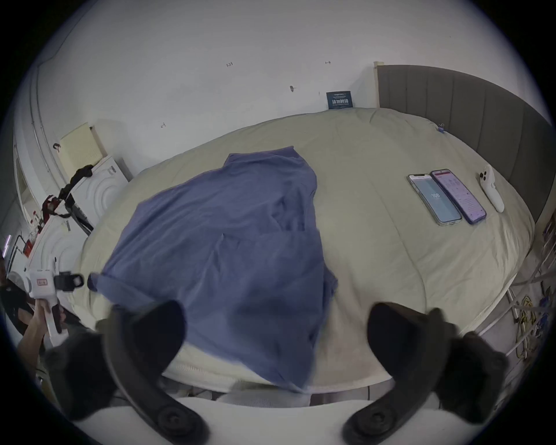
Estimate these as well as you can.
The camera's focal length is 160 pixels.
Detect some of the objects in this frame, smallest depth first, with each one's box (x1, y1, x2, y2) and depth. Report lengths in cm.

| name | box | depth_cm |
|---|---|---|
| blue cloth | [91, 147, 336, 389] | 25.4 |
| small blue object | [326, 91, 353, 110] | 85.2 |

